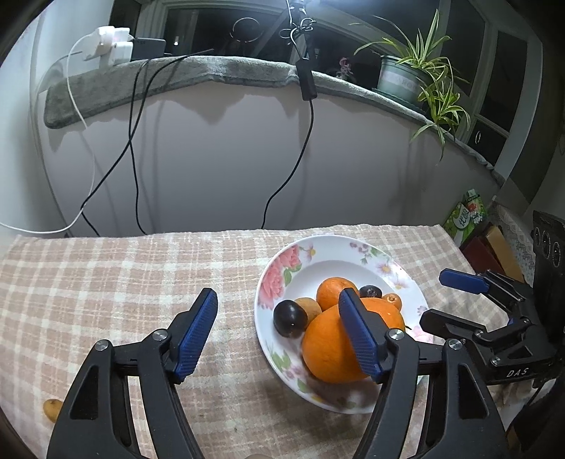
Between the point at (199, 387) and the point at (451, 137), what's the distance in cm? No need to be exact. 70 cm
Compared with the point at (309, 111), is the point at (451, 137) closer to the camera? nope
How much extra depth does the point at (331, 128) have over the point at (425, 390) in cm? No need to be exact. 21 cm
Work out how far the point at (457, 233) is from the camera's viewpoint. Use cm. No need to be exact. 62 cm
how far away is the point at (414, 241) from the camera in this shot
Use cm. No need to be exact. 32 cm
How far is the point at (199, 387) from where the picture was taken in cm? No need to be exact. 13 cm
